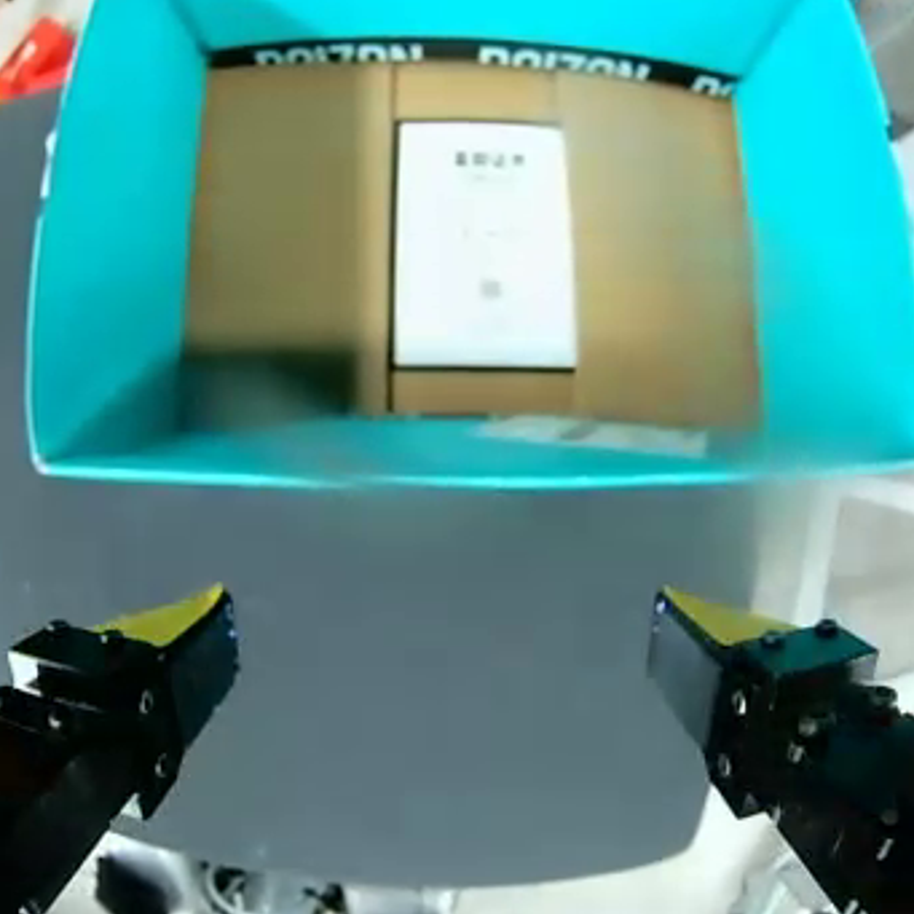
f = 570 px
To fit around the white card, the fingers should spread 112 mm.
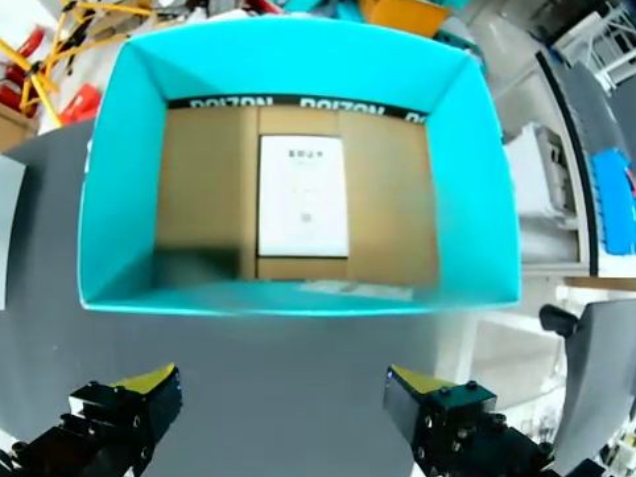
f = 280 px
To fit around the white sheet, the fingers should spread 112 mm.
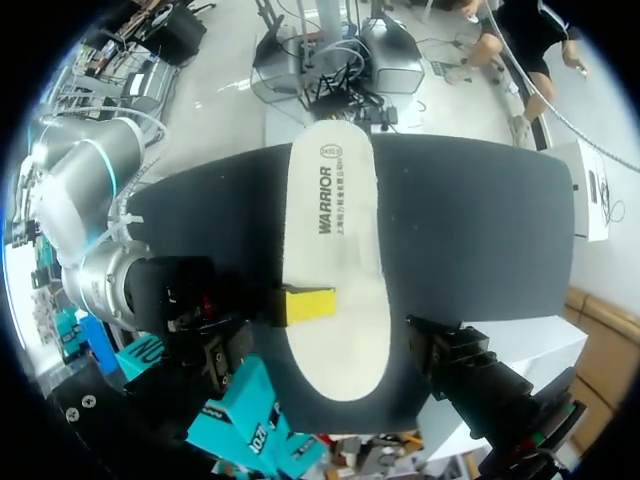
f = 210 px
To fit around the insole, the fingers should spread 71 mm.
